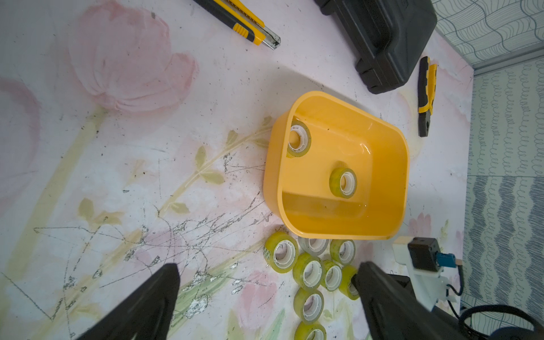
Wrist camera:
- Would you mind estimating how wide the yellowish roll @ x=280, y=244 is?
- 0.051 m
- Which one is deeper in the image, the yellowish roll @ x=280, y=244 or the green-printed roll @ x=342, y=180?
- the green-printed roll
